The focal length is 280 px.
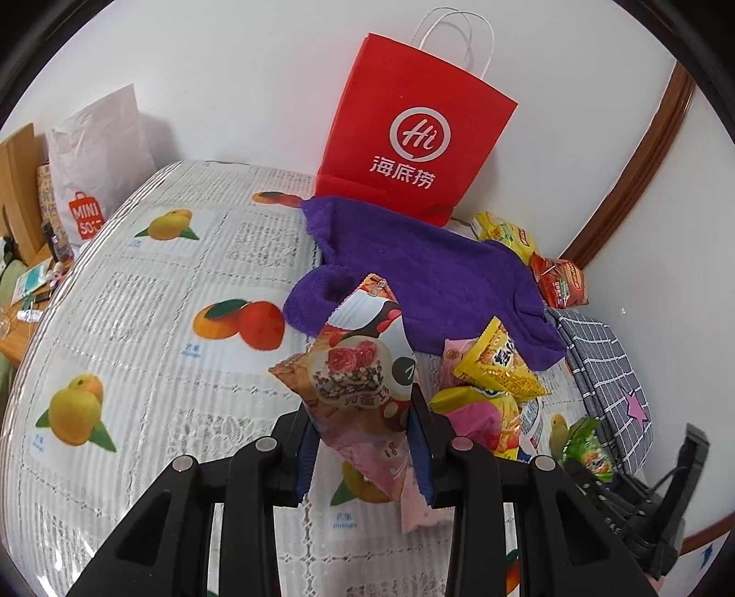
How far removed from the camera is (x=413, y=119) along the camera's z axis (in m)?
0.296

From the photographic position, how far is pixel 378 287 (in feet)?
0.374

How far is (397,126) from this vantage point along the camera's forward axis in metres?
0.305

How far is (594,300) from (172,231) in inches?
35.47

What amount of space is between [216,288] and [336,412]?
20.8cm

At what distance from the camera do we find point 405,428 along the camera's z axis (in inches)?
3.95

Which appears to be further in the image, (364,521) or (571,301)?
(571,301)

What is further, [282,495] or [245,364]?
[245,364]

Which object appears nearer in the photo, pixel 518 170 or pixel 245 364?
pixel 245 364

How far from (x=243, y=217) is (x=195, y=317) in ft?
0.552

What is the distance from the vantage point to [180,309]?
0.213m

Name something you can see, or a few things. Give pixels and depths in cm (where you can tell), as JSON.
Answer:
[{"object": "red paper bag", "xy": [414, 147], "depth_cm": 33.1}, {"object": "purple towel", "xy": [432, 280], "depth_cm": 35.4}, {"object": "white MINISO bag", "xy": [92, 175]}, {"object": "yellow packet", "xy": [506, 234], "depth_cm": 46.5}, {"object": "red packet", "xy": [558, 285], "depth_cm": 43.7}]

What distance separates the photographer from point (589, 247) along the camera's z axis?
1.873 feet

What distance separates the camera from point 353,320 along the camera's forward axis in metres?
0.100

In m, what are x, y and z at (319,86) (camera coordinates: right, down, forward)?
(-0.069, -0.369, 0.331)

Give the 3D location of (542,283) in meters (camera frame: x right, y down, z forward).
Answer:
(0.343, -0.069, 0.457)

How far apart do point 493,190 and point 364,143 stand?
1.077 feet

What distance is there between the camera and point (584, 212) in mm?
530
